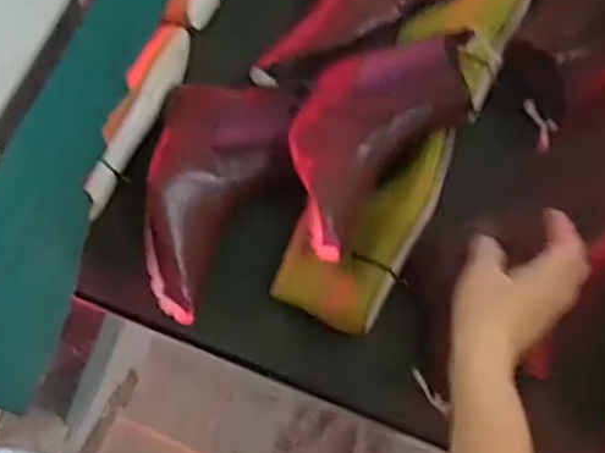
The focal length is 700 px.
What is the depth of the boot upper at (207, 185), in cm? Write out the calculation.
Opposite edges: (247, 86), (181, 325)
Actual size ~ 25.4 cm
Size in pixels = sqrt((247 - 181)**2 + (325 - 86)**2) = 248 px
Depth = focal length * actual size / size in pixels = 700 * 25.4 / 248 = 71.7 cm
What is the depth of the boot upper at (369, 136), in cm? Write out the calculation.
Opposite edges: (469, 34), (306, 220)
Actual size ~ 24.4 cm
Size in pixels = sqrt((469 - 306)**2 + (220 - 34)**2) = 247 px
Depth = focal length * actual size / size in pixels = 700 * 24.4 / 247 = 69.1 cm
